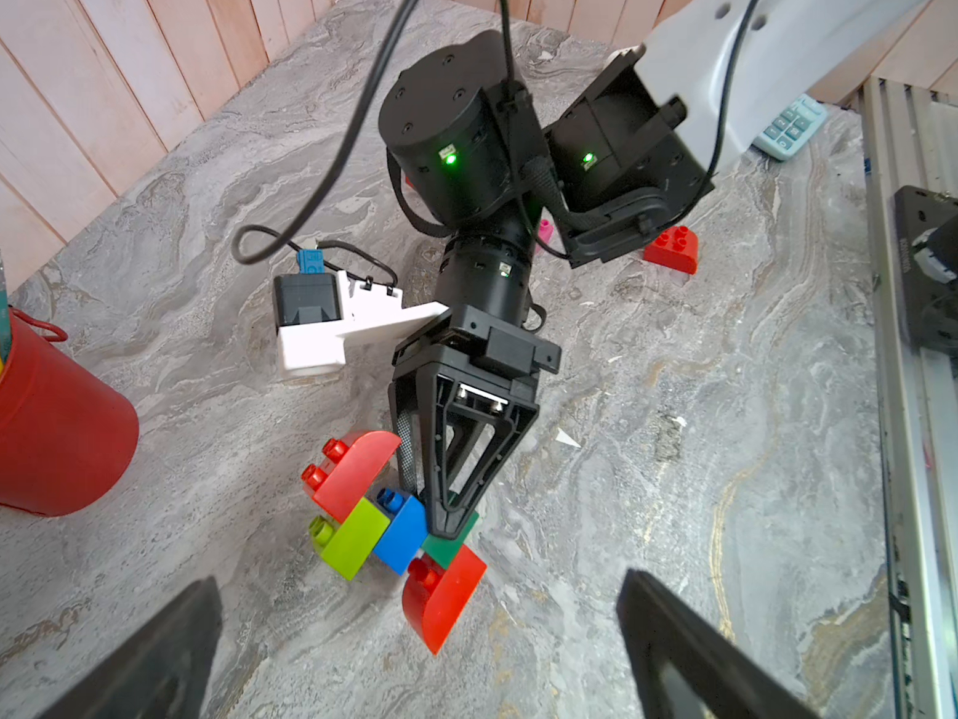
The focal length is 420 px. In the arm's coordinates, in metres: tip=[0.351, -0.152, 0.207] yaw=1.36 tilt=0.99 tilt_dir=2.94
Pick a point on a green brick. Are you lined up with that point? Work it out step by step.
Green brick: at (447, 549)
Going straight down, the gripper lands at: (424, 604)
Gap right in the image ≈ 0.011 m
Gap up in the image ≈ 0.023 m
Image right, in the arm's axes = (cos(yaw), sin(yaw)) = (cos(1.36), sin(1.36)) = (0.209, 0.978)
Image up, in the arm's axes = (-sin(yaw), cos(yaw)) = (-0.978, 0.209)
Move = gap right × image right + gap up × image up = 0.011 × (0.209, 0.978) + 0.023 × (-0.978, 0.209) = (-0.020, 0.016) m
Target = tip + move = (0.351, -0.152) + (-0.020, 0.016) = (0.331, -0.136) m
Distance to move = √((-0.020)² + 0.016²) = 0.026 m
Lined up (within 0.02 m)? 0.026 ≥ 0.02, so no
